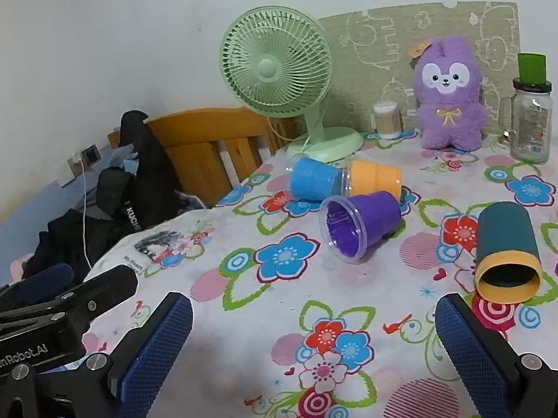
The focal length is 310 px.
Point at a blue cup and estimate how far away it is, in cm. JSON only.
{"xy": [314, 179], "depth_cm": 45.9}
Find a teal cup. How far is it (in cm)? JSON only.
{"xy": [507, 251], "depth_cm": 23.4}
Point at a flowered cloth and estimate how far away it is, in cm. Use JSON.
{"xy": [341, 408], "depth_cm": 21.2}
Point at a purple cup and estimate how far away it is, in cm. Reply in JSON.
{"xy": [361, 224], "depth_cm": 32.0}
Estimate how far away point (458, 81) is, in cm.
48.6
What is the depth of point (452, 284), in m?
0.29
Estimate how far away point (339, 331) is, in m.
0.28
